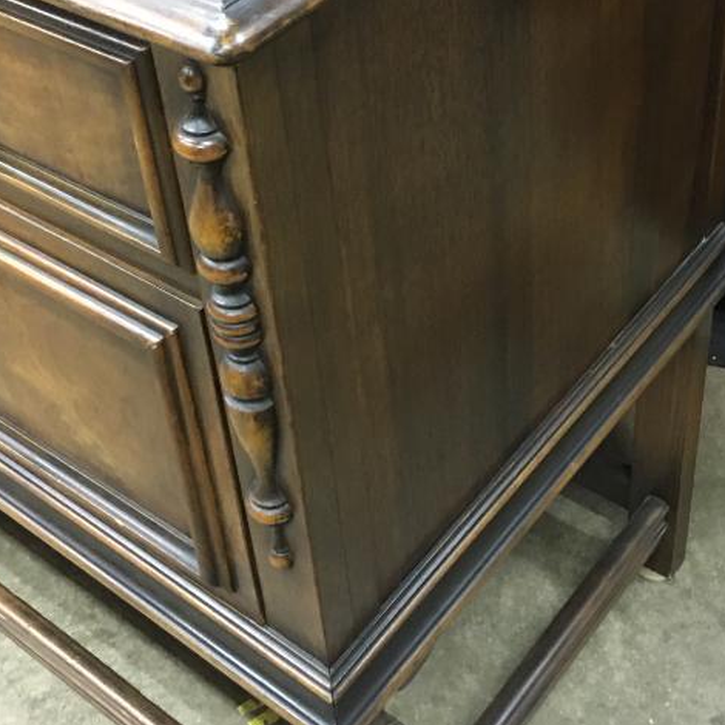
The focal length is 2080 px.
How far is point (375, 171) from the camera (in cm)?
146.7
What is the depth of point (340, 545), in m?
1.585
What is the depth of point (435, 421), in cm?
164.6
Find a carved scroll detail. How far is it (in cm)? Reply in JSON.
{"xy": [233, 310], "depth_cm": 142.5}
